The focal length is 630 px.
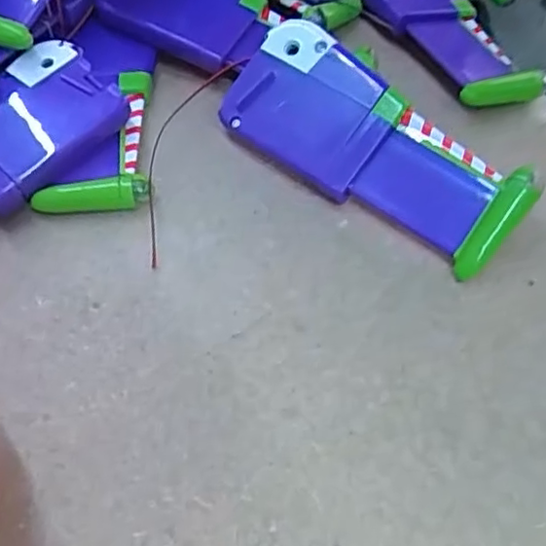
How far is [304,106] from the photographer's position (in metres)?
0.241

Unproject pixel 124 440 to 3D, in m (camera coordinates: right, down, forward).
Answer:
(-0.045, 0.050, 0.190)

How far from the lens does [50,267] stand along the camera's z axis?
0.226 m

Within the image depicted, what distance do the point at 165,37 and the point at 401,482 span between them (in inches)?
7.68

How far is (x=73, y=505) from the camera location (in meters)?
0.181

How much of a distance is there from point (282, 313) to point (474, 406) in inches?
2.63

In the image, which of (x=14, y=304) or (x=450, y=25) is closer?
(x=14, y=304)

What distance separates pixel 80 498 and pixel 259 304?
0.266 ft

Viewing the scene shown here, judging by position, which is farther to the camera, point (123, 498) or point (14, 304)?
point (14, 304)

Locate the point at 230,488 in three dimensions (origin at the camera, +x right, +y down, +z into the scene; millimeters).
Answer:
(-12, 62, 184)

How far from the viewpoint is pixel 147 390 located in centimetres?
20.0

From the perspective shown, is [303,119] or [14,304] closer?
[14,304]

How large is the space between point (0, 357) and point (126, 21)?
15.0cm

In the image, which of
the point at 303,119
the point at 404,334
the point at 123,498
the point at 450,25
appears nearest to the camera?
the point at 123,498

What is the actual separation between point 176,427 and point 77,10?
0.598 ft

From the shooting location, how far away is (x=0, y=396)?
196mm

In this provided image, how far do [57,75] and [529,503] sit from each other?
22.0 centimetres

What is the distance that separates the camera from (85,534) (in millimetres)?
176

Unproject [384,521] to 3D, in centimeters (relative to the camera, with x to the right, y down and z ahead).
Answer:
(3.1, 6.9, 17.9)

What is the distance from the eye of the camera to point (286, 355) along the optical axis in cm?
20.6

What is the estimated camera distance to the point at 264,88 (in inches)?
9.70

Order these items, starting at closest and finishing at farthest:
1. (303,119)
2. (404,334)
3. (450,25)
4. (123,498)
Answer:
(123,498) → (404,334) → (303,119) → (450,25)

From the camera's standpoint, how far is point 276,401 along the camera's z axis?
0.198m
